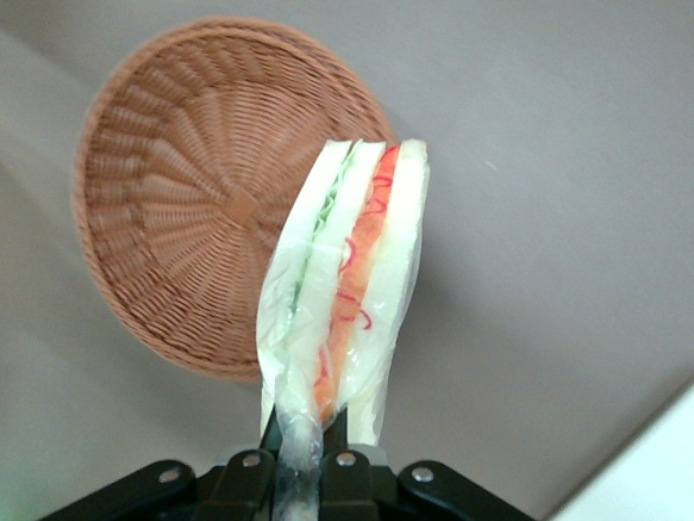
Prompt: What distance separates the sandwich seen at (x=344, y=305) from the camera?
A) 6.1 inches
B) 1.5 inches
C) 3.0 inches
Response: A

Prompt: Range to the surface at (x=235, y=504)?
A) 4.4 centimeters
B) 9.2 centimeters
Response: B

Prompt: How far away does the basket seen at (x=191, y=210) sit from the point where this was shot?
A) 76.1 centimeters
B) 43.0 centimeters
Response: B

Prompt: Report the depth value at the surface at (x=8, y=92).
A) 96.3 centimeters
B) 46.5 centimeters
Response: B

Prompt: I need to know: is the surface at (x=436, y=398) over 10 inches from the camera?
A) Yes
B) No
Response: A

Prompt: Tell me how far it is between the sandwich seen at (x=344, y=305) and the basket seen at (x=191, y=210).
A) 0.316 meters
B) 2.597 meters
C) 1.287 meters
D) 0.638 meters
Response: A

